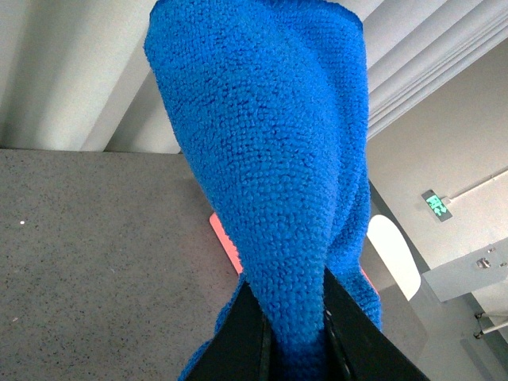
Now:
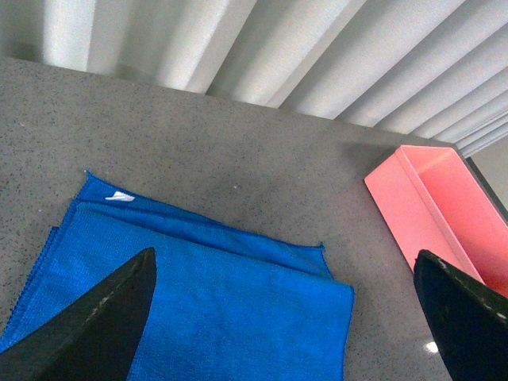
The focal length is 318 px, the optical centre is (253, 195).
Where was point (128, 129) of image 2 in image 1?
out of view
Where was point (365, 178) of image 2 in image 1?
[209, 218]
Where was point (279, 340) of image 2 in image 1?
out of view
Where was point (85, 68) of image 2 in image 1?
out of view
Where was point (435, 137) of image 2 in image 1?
hidden
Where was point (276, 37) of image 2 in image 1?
[64, 80]
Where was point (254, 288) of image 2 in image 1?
out of view
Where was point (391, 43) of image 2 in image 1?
hidden
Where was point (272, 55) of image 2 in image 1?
[66, 100]
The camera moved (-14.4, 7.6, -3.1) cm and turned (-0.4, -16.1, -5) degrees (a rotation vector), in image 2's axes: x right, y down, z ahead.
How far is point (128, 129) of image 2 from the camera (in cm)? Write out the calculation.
Match in image 1: out of view, so can't triangulate
Depth by eye ≈ 40.8 cm
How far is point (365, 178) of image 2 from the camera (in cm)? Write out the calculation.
Match in image 1: (209, 218)
Lens distortion: small
Corrected for the turn = (209, 218) rotated by (0.4, 16.1, 5) degrees = (297, 216)
Parallax in x = 297 - 365 = -68 px
Pixels from centre = 297 - 253 = 44 px
Depth = (focal length · move right - pixels from centre · move ahead) / parallax = (318 · (-14.4) - 44 · (-3.1)) / (-68) = (-4579.2 - (-136.4)) / (-68) = -4442.8 / (-68) = 65.3 cm
